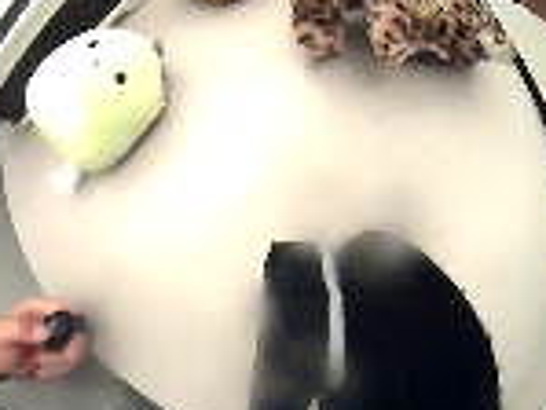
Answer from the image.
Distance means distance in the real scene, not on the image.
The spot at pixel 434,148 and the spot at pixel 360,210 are 69 millimeters apart.
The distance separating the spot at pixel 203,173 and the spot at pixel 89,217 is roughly 143 millimeters.
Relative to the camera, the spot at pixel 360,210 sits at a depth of 199 millimeters.
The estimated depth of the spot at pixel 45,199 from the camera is 290 millimeters.
